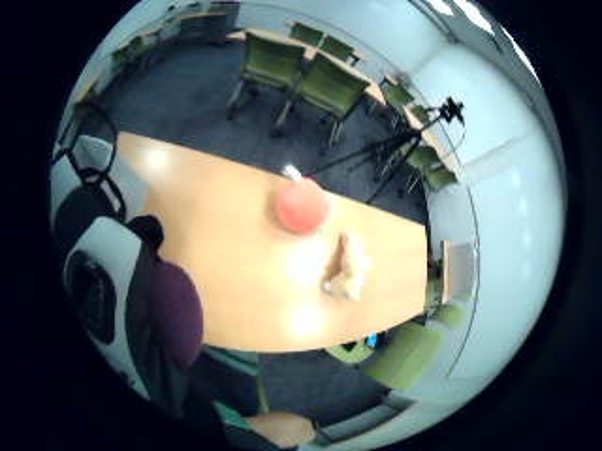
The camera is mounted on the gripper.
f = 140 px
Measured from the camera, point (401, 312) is 0.436 m away.
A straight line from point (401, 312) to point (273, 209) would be 0.636 m long.
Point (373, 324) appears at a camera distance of 0.378 m.
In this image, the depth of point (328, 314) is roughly 0.337 m.
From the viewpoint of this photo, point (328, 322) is 0.331 m away.
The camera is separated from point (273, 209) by 0.357 m.
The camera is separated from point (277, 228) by 0.348 m.
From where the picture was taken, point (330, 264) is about 0.372 m away.
